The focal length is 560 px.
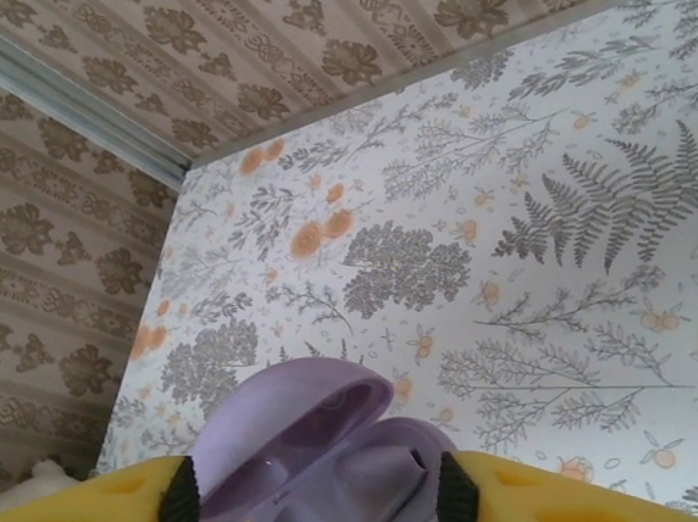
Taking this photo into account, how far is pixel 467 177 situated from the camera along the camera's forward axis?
46.9 cm

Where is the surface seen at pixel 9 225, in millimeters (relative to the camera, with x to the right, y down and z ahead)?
(-417, -44, 660)

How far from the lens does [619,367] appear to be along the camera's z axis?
0.338 metres

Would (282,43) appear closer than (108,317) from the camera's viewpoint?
Yes

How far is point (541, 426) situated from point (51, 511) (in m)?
0.331

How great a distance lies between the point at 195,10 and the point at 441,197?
327 mm

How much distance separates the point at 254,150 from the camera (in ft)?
2.296

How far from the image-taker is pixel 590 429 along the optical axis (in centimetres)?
33.4

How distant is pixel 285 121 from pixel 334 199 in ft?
0.627

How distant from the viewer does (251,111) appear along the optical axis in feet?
2.351

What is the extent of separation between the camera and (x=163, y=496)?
0.247 feet

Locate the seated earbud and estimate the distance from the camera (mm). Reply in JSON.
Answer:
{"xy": [387, 481], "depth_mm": 102}

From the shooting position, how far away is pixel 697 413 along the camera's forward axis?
30.6 cm

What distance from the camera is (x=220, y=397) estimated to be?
0.549m

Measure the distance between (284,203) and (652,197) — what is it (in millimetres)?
361

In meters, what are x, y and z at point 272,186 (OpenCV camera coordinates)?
(-0.088, -0.086, 0.642)

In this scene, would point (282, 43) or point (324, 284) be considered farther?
point (282, 43)

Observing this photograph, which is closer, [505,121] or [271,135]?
[505,121]
